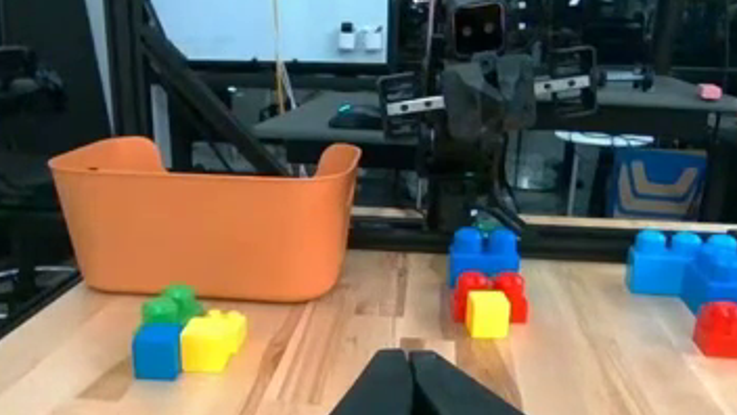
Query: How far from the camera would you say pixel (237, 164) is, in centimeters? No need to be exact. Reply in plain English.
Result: Pixel (237, 164) appears at a camera distance of 87 centimeters.
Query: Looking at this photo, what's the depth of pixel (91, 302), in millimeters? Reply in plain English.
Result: The camera is separated from pixel (91, 302) by 600 millimeters.
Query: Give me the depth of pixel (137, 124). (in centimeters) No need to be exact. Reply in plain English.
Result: Pixel (137, 124) appears at a camera distance of 76 centimeters.
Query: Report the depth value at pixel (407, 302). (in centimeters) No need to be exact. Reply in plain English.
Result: Pixel (407, 302) appears at a camera distance of 62 centimeters.
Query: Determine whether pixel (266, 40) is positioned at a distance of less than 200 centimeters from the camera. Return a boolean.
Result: False
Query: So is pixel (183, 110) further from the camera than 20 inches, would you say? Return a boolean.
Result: True
